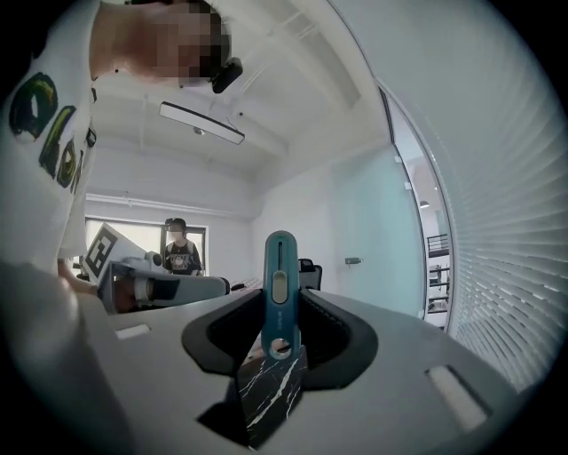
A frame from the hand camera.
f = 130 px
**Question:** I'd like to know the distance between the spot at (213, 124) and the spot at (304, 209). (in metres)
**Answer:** 1.92m

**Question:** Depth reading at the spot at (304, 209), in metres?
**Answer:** 2.22m

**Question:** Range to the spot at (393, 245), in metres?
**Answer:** 1.26m

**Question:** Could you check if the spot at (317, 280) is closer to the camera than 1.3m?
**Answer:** no

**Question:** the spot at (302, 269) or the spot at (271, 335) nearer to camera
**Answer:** the spot at (271, 335)

